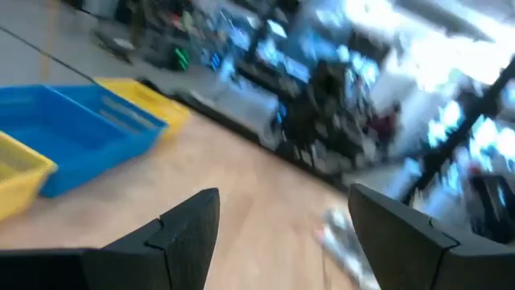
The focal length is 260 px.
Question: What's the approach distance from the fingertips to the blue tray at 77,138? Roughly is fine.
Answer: 25 centimeters ahead.

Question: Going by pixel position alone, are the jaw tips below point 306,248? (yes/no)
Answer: No.

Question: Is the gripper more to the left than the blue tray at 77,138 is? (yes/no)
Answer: no

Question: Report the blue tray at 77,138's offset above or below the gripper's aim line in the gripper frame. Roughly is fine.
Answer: It's 6 centimeters down in the gripper's frame.

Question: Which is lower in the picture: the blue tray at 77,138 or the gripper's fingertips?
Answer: In the picture, the gripper's fingertips appear lower than the blue tray at 77,138.

